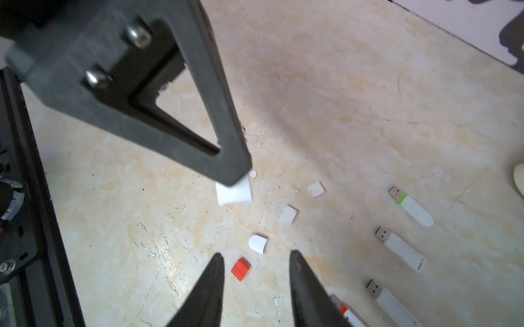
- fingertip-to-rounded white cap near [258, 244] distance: 142 millimeters
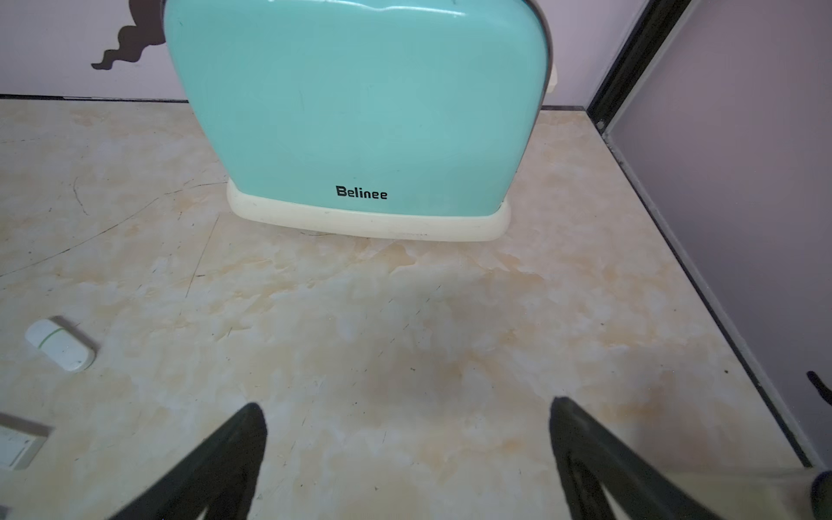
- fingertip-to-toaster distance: 174 millimeters
